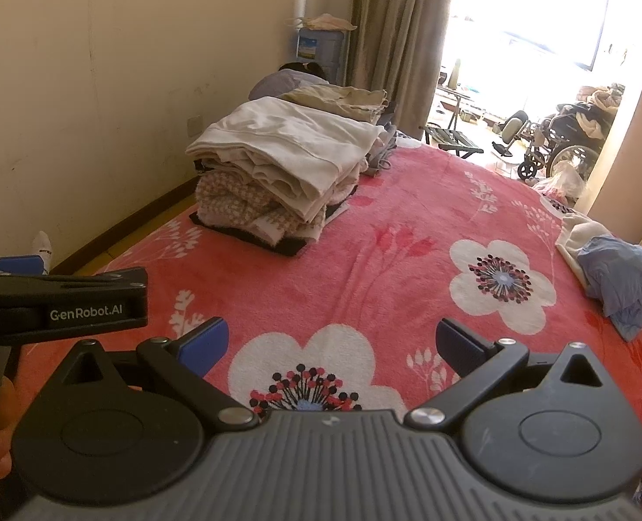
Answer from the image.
Camera-wise, the spot at (407,70) or the spot at (376,363), which is closer?
Answer:
spot at (376,363)
Estimate the extra distance from the camera to the spot at (593,132) compared with the spot at (507,387). (in mm) Digits only.
Answer:
1336
Quick check: how far is the spot at (376,363) from the spot at (208,312) in mm? Digits only.
Answer:
228
